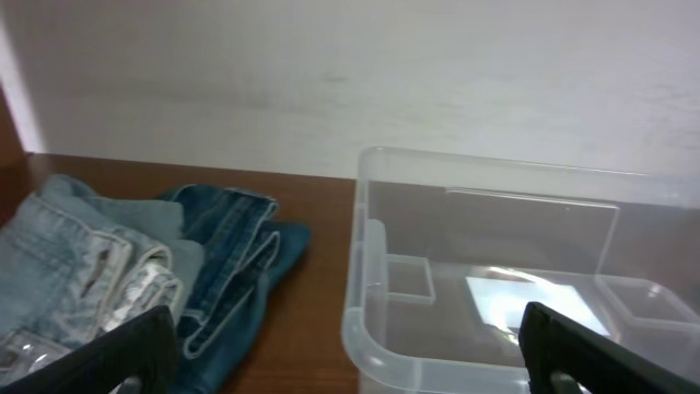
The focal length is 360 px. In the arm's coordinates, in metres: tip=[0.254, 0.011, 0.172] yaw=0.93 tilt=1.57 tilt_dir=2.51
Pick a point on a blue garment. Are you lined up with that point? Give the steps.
Blue garment: at (202, 372)
Spot straight below the gripper: below the picture
Gap right in the picture ≈ -0.092 m
Gap up in the picture ≈ 0.100 m
Picture right, in the arm's axes = (cos(yaw), sin(yaw)) = (cos(0.93), sin(0.93)) = (0.598, 0.802)
Picture up, in the arm's axes = (-sin(yaw), cos(yaw)) = (-0.802, 0.598)
Move = gap right × picture right + gap up × picture up = -0.092 × (0.598, 0.802) + 0.100 × (-0.802, 0.598) = (-0.135, -0.014) m
Goal = tip + move = (0.254, 0.011) + (-0.135, -0.014) = (0.119, -0.003) m
Distance to move = √((-0.135)² + (-0.014)²) = 0.136 m
Lined up (within 0.02 m)? 0.136 ≥ 0.02, so no
